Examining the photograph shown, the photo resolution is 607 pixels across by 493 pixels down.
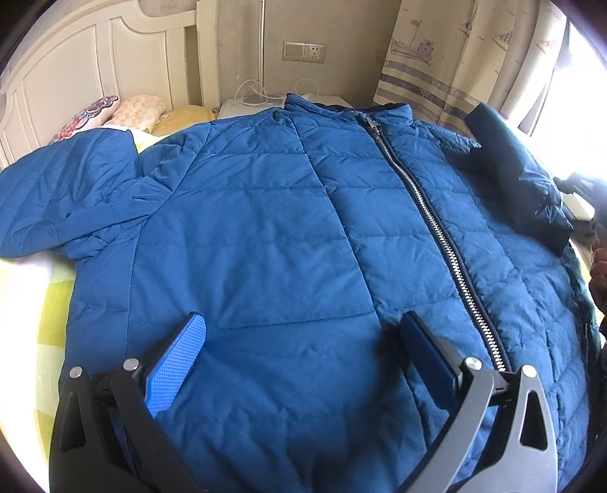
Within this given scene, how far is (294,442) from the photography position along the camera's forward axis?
7.0 centimetres

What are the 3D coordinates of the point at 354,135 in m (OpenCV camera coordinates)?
(0.053, -0.115, 0.214)

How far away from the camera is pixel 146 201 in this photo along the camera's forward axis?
0.130m

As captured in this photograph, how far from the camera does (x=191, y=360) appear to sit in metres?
0.084

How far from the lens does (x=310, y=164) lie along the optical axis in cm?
17.6

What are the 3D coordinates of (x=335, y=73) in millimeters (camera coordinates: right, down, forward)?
(141, -743, 776)

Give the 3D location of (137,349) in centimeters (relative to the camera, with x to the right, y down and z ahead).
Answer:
(-7.8, 4.7, 8.4)

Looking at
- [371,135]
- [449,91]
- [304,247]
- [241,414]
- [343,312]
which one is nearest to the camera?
[241,414]

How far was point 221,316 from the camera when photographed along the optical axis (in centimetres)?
10.3

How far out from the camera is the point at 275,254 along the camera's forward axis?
4.89 inches

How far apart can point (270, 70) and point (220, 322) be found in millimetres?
969

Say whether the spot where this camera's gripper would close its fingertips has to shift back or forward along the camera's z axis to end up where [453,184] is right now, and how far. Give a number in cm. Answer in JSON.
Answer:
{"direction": "forward", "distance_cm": 4.8}

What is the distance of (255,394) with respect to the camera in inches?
3.22

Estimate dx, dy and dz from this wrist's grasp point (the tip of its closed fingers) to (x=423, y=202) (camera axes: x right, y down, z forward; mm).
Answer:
(92, -71, 28)

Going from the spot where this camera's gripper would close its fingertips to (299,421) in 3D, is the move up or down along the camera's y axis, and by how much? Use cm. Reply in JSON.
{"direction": "down", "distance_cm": 3.5}

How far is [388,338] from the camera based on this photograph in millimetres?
101

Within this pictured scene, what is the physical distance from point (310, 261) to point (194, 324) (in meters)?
0.066

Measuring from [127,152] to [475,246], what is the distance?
288mm

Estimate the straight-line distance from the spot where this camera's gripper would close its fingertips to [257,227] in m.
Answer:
0.054

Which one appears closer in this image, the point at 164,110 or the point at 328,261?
the point at 328,261

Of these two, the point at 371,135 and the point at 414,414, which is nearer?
the point at 414,414

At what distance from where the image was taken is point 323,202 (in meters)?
0.150

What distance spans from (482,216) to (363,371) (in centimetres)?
16.8

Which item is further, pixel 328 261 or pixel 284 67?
pixel 284 67

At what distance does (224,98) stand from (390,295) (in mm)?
975

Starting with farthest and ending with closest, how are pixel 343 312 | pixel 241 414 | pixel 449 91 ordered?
pixel 449 91
pixel 343 312
pixel 241 414

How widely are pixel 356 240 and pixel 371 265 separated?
18 mm
